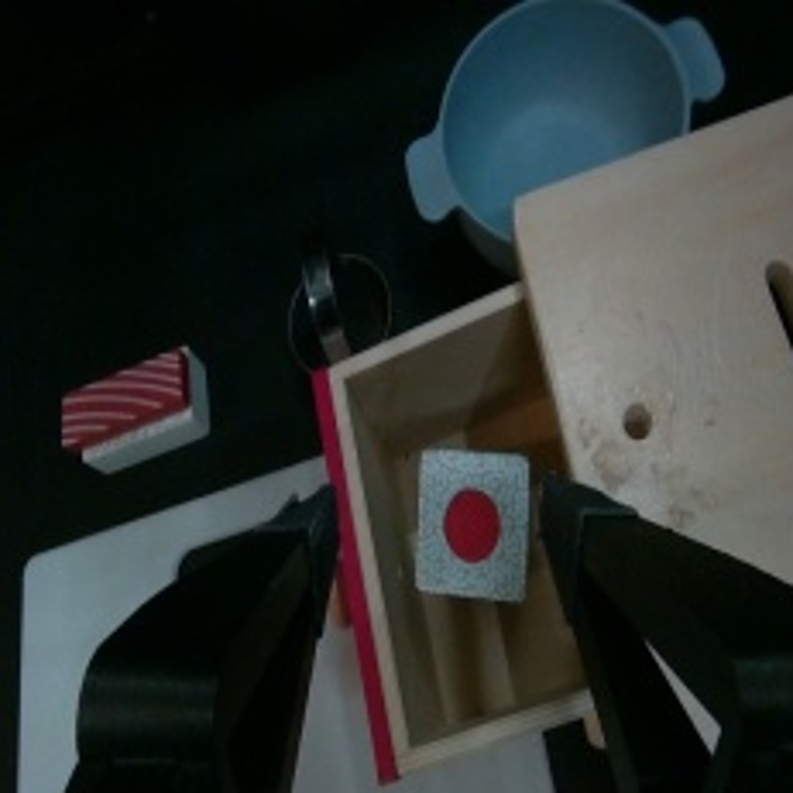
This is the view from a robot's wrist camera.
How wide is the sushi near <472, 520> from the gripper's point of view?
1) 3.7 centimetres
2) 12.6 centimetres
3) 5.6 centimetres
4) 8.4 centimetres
1)

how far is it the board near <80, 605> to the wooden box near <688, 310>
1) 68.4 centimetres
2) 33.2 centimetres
2)

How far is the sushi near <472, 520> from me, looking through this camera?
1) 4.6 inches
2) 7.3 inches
2)

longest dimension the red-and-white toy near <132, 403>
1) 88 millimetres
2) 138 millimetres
1)

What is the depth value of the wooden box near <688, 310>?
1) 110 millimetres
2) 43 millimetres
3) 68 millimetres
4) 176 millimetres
4)

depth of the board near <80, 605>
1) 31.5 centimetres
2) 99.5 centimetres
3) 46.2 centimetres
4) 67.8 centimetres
1)

